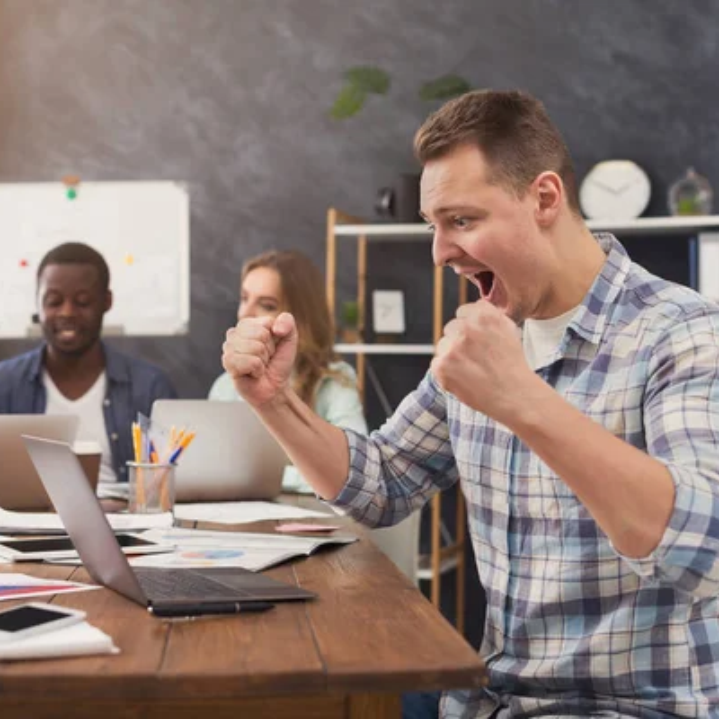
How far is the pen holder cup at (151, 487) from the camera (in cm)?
213.5
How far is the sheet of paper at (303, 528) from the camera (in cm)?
204.5
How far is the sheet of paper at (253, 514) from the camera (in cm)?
230.0
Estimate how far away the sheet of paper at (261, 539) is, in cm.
189.2
